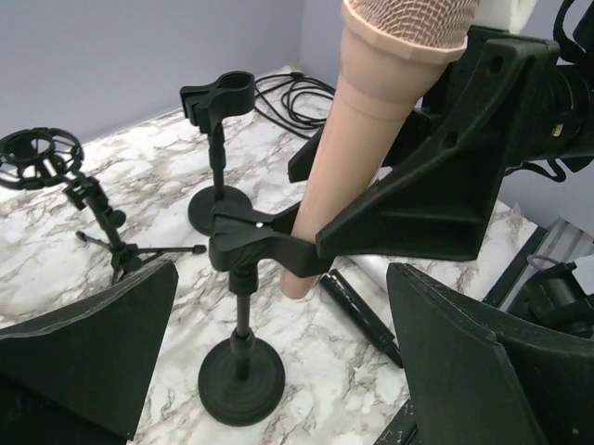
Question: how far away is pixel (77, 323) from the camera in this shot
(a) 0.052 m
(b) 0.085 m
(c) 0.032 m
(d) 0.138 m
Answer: (b) 0.085 m

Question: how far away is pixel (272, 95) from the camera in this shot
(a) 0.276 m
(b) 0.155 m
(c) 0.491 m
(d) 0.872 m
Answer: (d) 0.872 m

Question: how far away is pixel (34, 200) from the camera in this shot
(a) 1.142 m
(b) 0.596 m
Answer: (b) 0.596 m

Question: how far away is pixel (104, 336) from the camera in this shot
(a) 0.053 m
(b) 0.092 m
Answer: (b) 0.092 m

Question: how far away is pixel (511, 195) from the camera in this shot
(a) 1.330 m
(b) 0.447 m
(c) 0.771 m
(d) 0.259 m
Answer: (c) 0.771 m

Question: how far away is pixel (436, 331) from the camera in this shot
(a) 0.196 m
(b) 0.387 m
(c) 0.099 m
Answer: (c) 0.099 m

